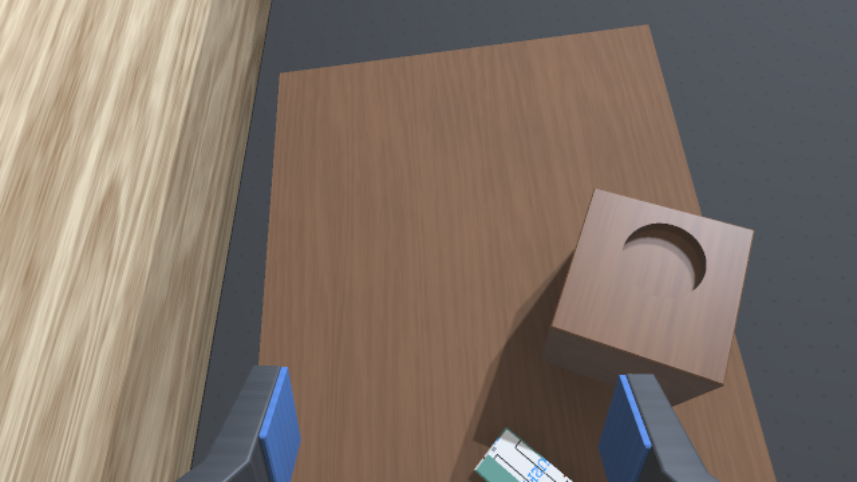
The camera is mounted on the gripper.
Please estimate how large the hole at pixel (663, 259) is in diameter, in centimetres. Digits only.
3.0
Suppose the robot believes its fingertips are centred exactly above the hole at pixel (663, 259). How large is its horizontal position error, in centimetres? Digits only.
9.5
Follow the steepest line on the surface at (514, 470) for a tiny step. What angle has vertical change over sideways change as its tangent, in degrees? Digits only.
0
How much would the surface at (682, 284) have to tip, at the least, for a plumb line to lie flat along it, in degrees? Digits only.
90
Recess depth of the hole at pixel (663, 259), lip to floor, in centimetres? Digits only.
0.6
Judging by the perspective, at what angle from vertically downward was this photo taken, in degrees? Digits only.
24
